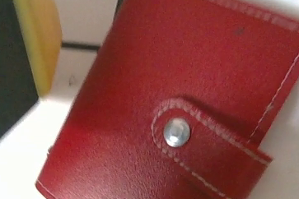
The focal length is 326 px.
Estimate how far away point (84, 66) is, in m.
0.16
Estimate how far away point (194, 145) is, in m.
0.11
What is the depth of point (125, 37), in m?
0.13
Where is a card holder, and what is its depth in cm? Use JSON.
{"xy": [151, 164], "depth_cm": 12.0}
